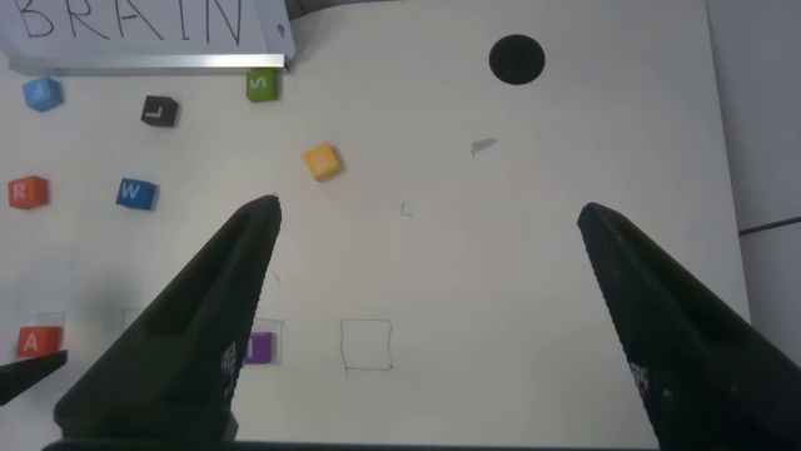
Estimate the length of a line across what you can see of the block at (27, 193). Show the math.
True size ~ 3.6 cm
Edges: (26, 176), (29, 209)
Size in the image = sqrt((29 - 26)**2 + (209 - 176)**2) = 33 px
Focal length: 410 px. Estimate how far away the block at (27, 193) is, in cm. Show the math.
Distance = focal length * true size / size in the image = 410 * 3.6 / 33 = 44.7 cm
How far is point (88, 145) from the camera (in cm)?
46.0
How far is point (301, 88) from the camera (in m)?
0.45
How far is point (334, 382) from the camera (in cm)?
39.5
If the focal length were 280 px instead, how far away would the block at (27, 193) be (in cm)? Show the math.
Distance = focal length * true size / size in the image = 280 * 3.6 / 33 = 30.5 cm
